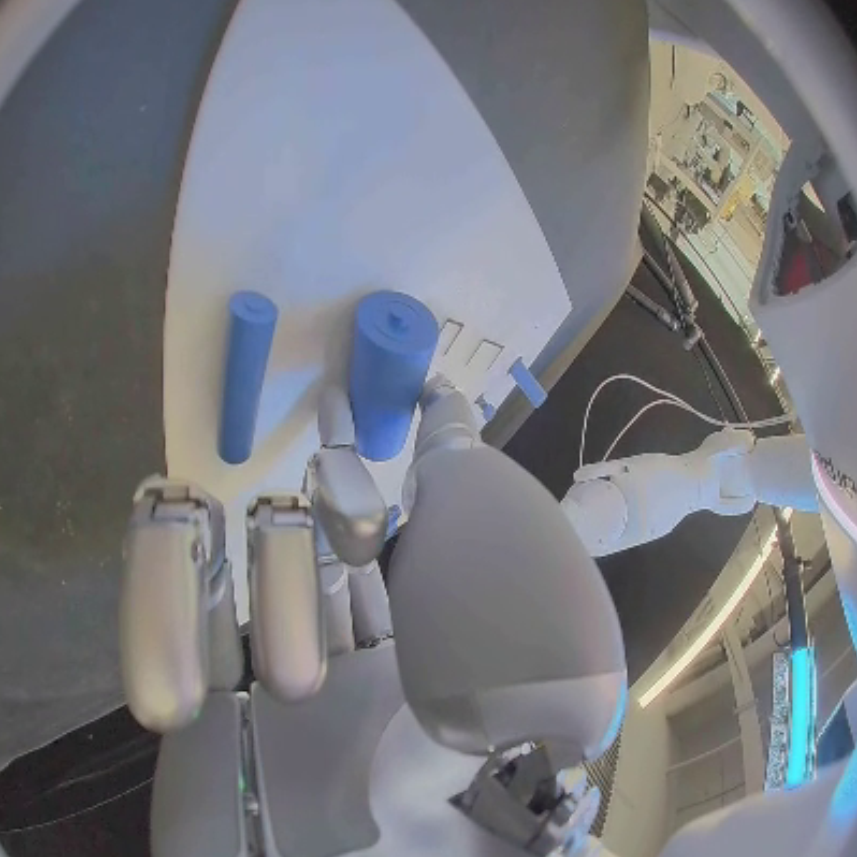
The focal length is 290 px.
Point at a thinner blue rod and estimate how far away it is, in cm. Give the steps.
Location: (248, 374)
Endpoints: (239, 463), (254, 294)
Apparent size = sqrt((254 - 239)^2 + (463 - 294)^2) = 170 px
True size ≈ 4.8 cm
Distance = focal length * true size / apparent size = 290 * 4.8 / 170 = 8.2 cm
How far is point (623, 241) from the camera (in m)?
0.28
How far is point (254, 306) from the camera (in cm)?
7.0
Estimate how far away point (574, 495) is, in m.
0.37
